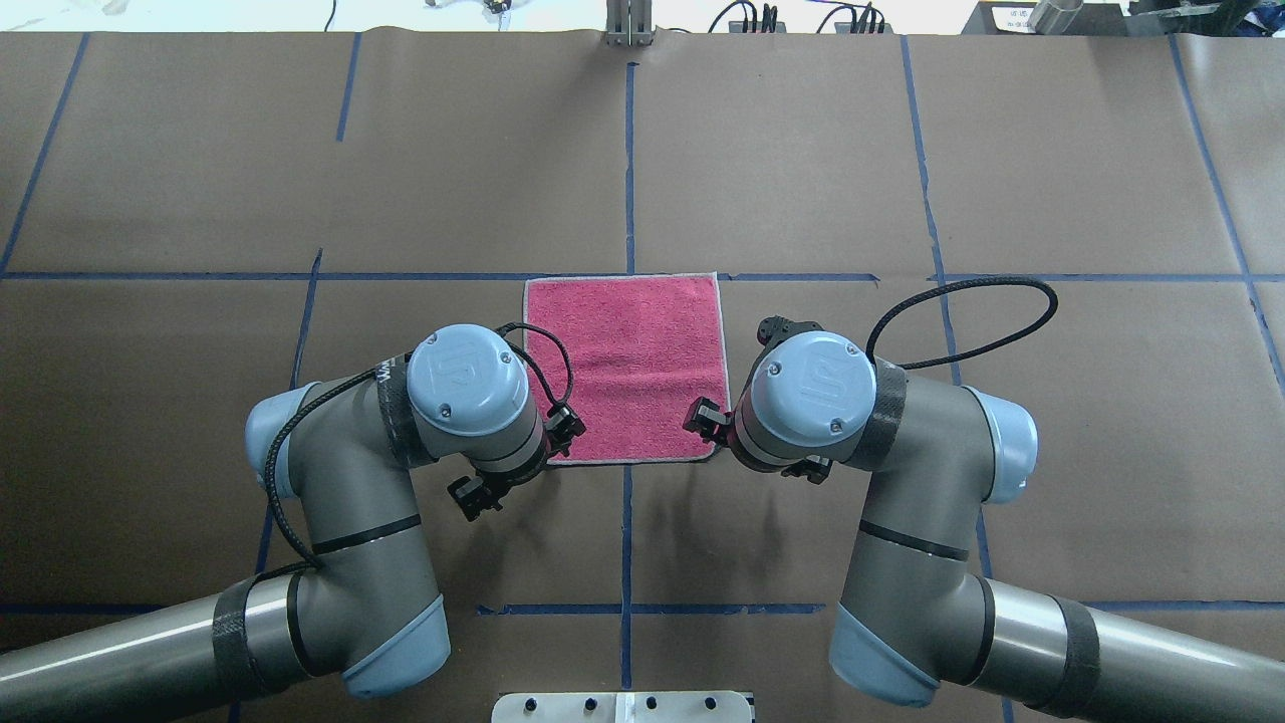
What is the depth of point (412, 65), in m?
1.019
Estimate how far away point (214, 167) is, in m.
0.948
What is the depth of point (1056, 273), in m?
0.905
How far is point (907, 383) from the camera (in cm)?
48.7
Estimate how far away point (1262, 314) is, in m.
0.889
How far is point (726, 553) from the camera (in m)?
0.781
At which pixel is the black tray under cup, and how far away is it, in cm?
(989, 18), 110.1 cm
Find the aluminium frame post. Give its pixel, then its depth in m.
(627, 22), 0.989 m
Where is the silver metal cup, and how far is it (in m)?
(1049, 17), 1.081 m
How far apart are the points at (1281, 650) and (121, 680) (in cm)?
106.5
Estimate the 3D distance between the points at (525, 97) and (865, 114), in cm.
48.1
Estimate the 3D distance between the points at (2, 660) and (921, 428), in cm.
62.7
